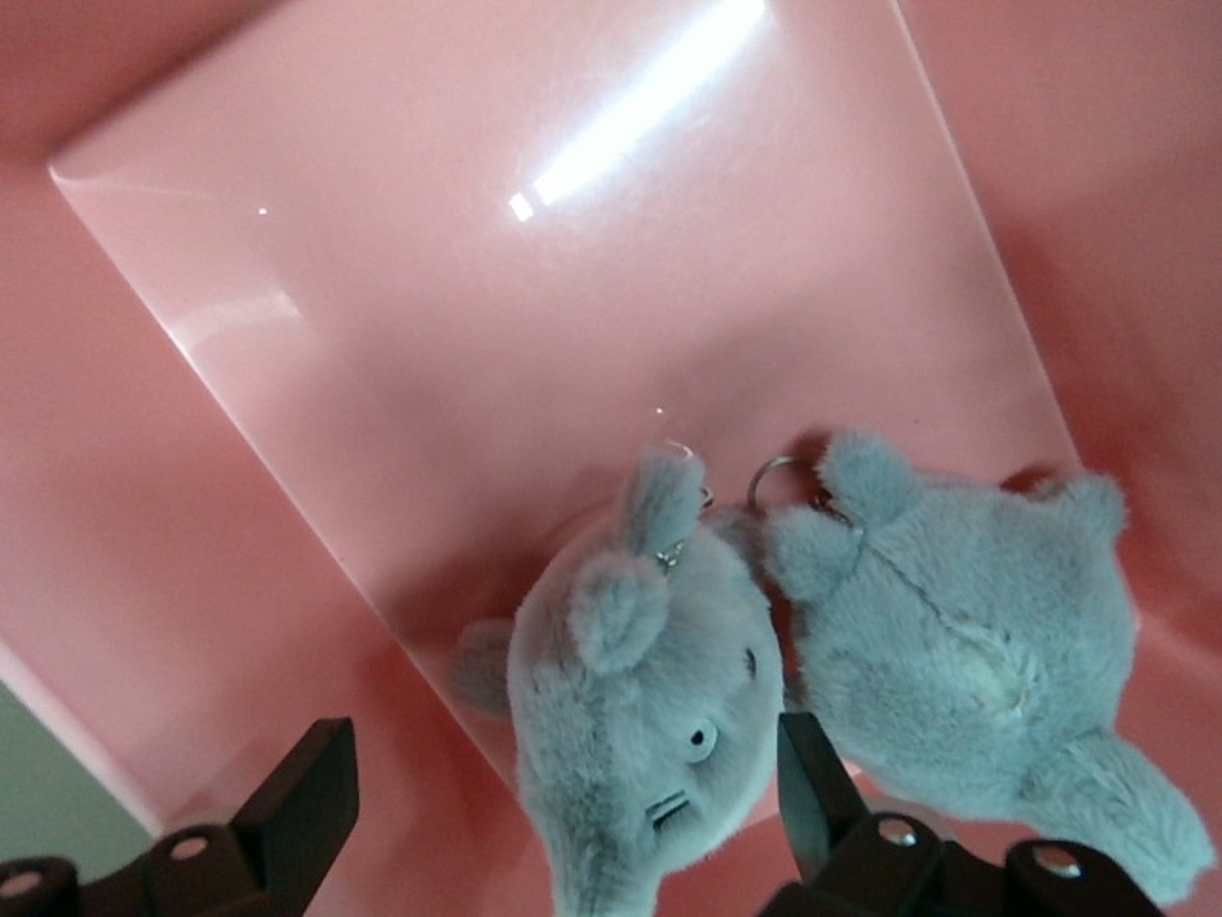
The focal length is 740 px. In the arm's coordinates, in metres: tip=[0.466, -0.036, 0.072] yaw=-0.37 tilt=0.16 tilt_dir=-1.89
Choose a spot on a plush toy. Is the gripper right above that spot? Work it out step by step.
Plush toy: pixel (634, 669)
Spot straight below the gripper: (566, 730)
Gap right in the picture ≈ 0.015 m
Gap up in the picture ≈ 0.017 m
Picture right, in the arm's axes = (cos(yaw), sin(yaw)) = (cos(-0.37), sin(-0.37)) = (0.932, -0.362)
Picture up, in the arm's axes = (-sin(yaw), cos(yaw)) = (0.362, 0.932)
Move = gap right × picture right + gap up × picture up = 0.015 × (0.932, -0.362) + 0.017 × (0.362, 0.932) = (0.020, 0.010) m
New position = tip + move = (0.466, -0.036) + (0.020, 0.010) = (0.486, -0.026) m
Length of the move = √(0.020² + 0.010²) = 0.022 m
Lined up (within 0.02 m)? 0.022 ≥ 0.02, so no
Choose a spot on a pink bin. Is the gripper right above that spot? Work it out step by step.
Pink bin: pixel (367, 276)
Spot straight below the gripper: (566, 730)
Gap right in the picture ≈ -0.057 m
Gap up in the picture ≈ 0.097 m
Picture right, in the arm's axes = (cos(yaw), sin(yaw)) = (cos(-0.37), sin(-0.37)) = (0.932, -0.362)
Picture up, in the arm's axes = (-sin(yaw), cos(yaw)) = (0.362, 0.932)
Move = gap right × picture right + gap up × picture up = -0.057 × (0.932, -0.362) + 0.097 × (0.362, 0.932) = (-0.018, 0.111) m
New position = tip + move = (0.466, -0.036) + (-0.018, 0.111) = (0.448, 0.075) m
Length of the move = √((-0.018)² + 0.111²) = 0.112 m
Lined up (within 0.02 m)? 0.112 ≥ 0.02, so no
